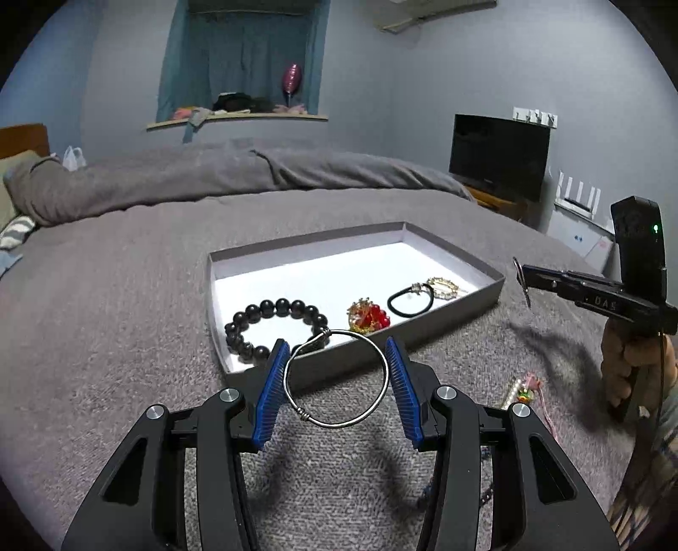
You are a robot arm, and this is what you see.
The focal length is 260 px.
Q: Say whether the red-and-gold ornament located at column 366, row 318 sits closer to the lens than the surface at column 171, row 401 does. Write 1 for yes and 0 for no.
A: 0
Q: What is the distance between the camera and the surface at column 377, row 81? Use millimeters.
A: Roughly 2036 millimeters
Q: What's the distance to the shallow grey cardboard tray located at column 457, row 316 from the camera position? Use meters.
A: Roughly 0.223 meters
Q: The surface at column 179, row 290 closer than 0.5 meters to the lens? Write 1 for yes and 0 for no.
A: 1
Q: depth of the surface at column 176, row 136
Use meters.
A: Roughly 1.597 meters
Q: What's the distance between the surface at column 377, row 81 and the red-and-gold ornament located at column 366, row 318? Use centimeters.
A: Roughly 272.3 centimeters
